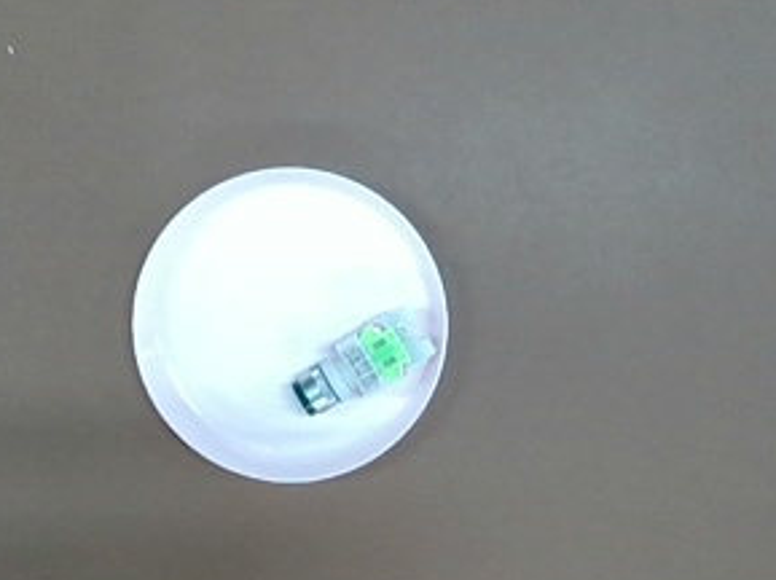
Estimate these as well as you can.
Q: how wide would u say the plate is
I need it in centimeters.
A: 18.4 cm
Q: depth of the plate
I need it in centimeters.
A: 61.4 cm
